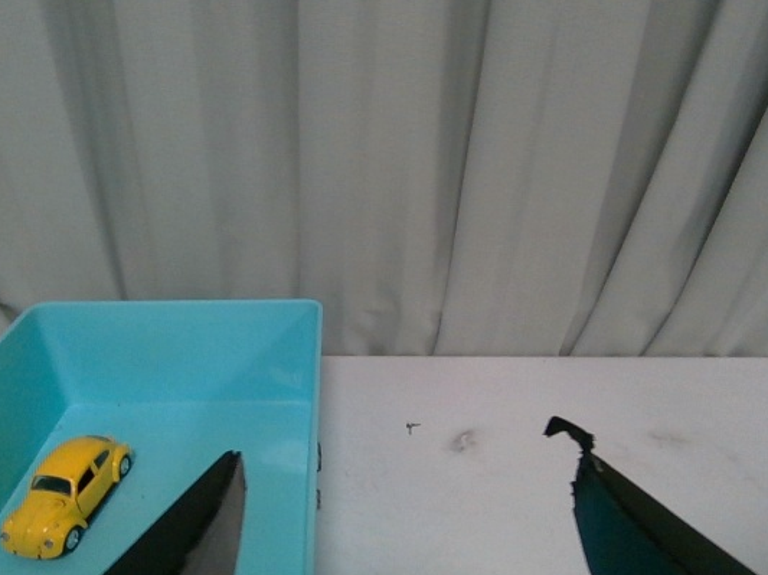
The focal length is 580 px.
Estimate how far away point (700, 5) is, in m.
0.41
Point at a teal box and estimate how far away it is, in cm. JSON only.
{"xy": [190, 382], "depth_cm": 50.7}
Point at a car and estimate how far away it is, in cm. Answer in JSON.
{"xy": [72, 483], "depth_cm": 38.2}
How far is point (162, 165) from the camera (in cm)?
45.5
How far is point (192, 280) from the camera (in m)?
0.52
